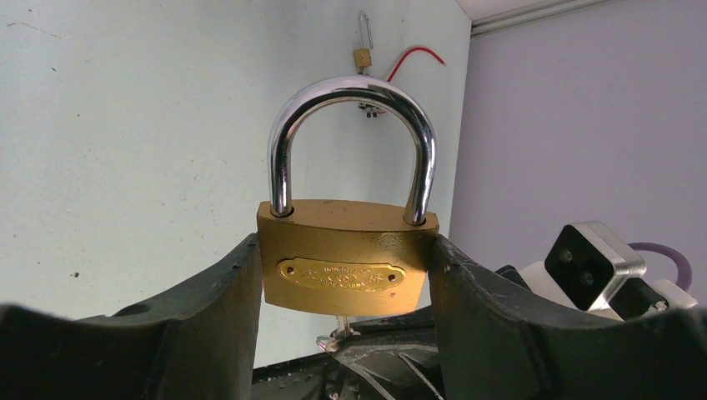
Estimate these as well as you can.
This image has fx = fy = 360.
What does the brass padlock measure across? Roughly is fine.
6 cm
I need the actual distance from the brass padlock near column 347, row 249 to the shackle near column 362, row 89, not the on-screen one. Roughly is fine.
6 cm
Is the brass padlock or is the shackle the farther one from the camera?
the brass padlock
